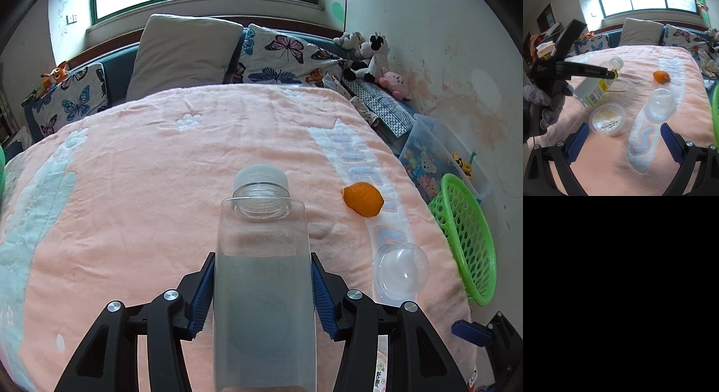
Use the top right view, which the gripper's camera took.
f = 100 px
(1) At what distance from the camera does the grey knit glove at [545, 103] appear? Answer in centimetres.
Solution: 11.7 centimetres from the camera.
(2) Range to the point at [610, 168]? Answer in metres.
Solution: The point at [610, 168] sits about 0.128 metres away.
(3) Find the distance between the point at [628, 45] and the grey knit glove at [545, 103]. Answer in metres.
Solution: I get 1.120 metres.
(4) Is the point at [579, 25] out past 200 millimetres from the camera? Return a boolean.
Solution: false
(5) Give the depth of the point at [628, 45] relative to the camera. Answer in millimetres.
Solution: Maybe 1015 millimetres.
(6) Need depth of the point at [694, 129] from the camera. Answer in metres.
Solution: It's roughly 0.131 metres from the lens.
